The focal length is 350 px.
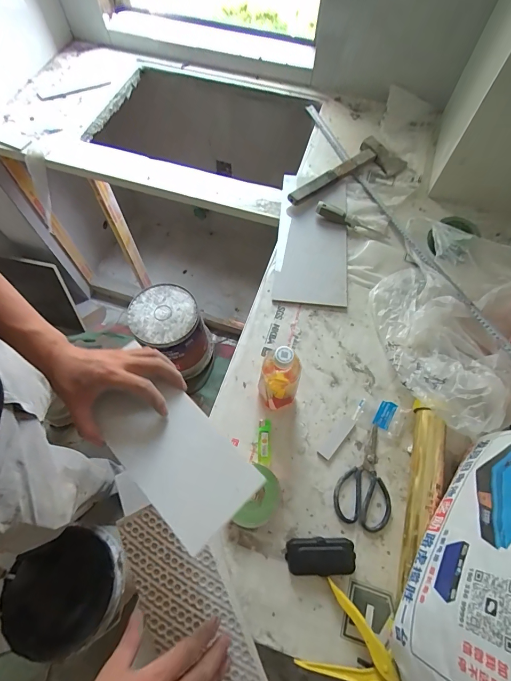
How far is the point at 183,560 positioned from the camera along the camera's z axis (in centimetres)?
54.3

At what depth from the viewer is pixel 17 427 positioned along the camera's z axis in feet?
2.046

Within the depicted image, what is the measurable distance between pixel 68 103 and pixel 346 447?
4.230 ft

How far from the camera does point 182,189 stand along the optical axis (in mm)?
934

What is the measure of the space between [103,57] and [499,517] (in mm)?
1635

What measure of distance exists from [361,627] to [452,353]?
49.4cm

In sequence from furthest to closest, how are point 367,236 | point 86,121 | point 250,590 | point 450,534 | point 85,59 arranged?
point 85,59, point 86,121, point 367,236, point 250,590, point 450,534

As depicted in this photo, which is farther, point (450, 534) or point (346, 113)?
point (346, 113)

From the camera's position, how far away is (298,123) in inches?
44.93

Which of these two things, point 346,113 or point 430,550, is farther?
point 346,113

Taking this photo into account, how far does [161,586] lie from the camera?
527 millimetres

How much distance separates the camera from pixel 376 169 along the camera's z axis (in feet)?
3.240

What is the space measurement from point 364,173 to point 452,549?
0.903 m

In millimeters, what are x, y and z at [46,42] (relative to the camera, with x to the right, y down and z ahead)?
(-713, -1015, 1177)

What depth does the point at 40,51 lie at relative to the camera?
1161 mm

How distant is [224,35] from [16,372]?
1.224 meters

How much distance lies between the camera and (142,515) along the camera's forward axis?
570mm

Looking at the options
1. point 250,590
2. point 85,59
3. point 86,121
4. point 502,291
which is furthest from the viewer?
point 85,59

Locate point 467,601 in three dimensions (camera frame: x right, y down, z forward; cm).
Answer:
(23.3, 28.7, 37.9)

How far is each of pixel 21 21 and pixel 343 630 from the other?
184.9 centimetres

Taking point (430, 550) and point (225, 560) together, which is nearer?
point (430, 550)

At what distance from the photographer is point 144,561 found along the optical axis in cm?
54.1

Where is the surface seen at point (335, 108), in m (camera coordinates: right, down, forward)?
(0.248, -0.723, 1.074)
